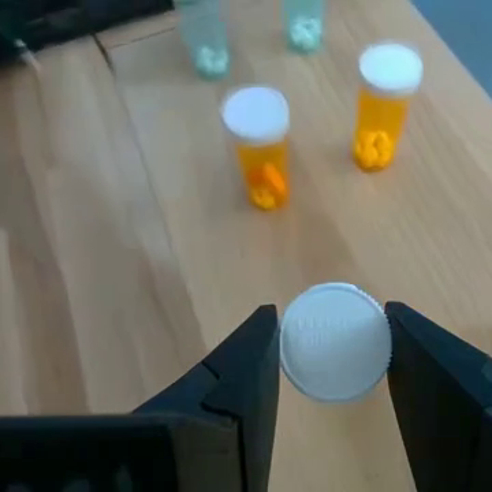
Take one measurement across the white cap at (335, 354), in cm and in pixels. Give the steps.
Actual span ≈ 2.5 cm
Opposite edges: (335, 283), (335, 401)
Apparent span = 401 - 283 = 118 px
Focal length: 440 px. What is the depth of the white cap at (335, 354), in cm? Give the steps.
Distance = focal length * actual span / apparent span = 440 * 2.5 / 118 = 9.3 cm
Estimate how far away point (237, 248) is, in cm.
21.9
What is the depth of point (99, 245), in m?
0.389
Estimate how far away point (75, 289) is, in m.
0.372
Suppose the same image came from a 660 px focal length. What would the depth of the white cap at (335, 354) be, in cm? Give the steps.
Distance = focal length * actual span / apparent span = 660 * 2.5 / 118 = 14.0 cm
